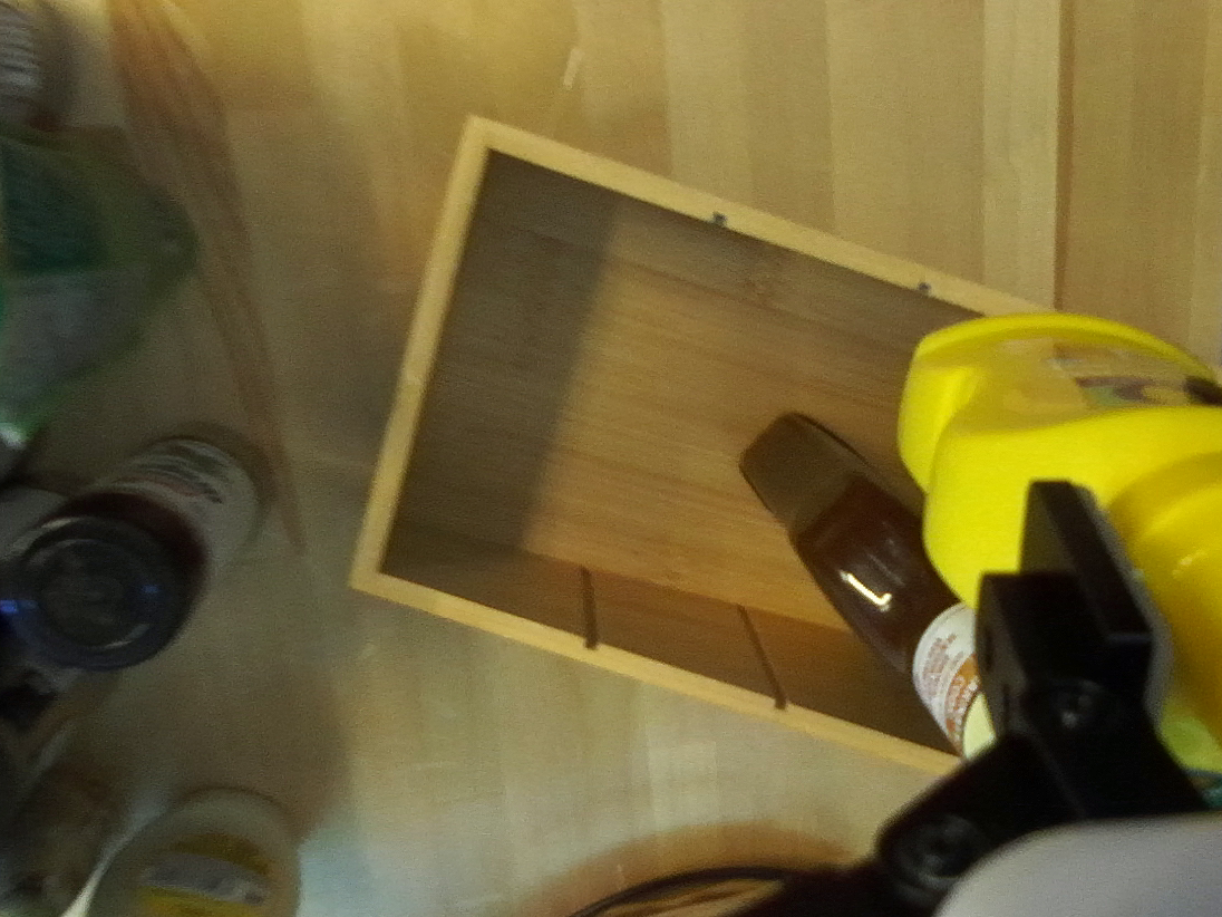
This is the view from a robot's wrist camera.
Question: Turned a quarter turn counterclockwise, would the sauce bottle located at column 114, row 568 sit above the yellow bottle located at column 1206, row 518 in the picture? Return JSON.
Answer: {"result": "no"}

Question: If the gripper were lined up over the sauce bottle located at column 114, row 568 but meant to reach the yellow bottle located at column 1206, row 518, which way should it shift in the image, right or left? Return JSON.
Answer: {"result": "right"}

Question: If you set aside whichever of the sauce bottle located at column 114, row 568 and the yellow bottle located at column 1206, row 518 is farther from the camera, is the sauce bottle located at column 114, row 568 what remains? Return JSON.
Answer: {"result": "no"}

Question: In a depth map where nearer surfaces are rendered brighter, which of the yellow bottle located at column 1206, row 518 or the sauce bottle located at column 114, row 568 would appear brighter? Return JSON.
Answer: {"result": "the yellow bottle"}

